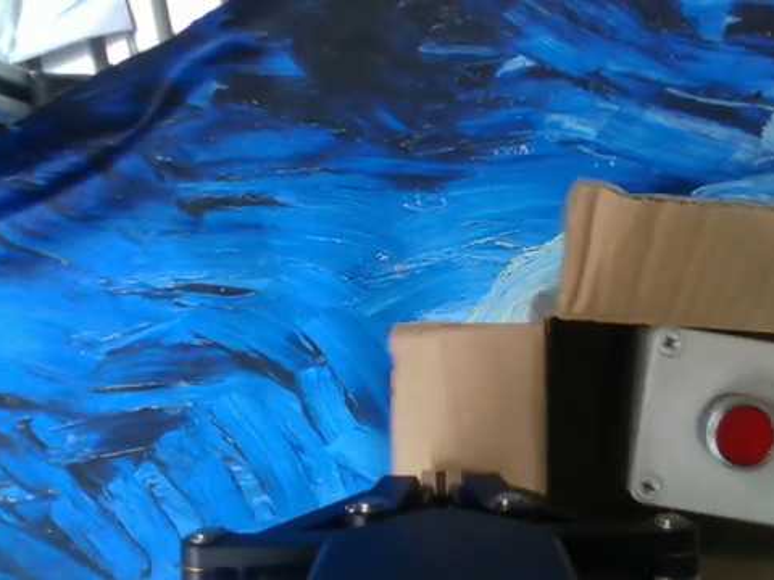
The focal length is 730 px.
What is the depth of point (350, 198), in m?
0.393
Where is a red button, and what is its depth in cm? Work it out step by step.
Position in the image: (747, 434)
Endpoints: (745, 406), (745, 466)
Apparent size = 466 − 406 = 60 px
Physical size ≈ 2.3 cm
Distance from the camera = focal length × physical size / apparent size = 730 × 2.3 / 60 = 28.0 cm
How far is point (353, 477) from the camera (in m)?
0.394
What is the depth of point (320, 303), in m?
0.395
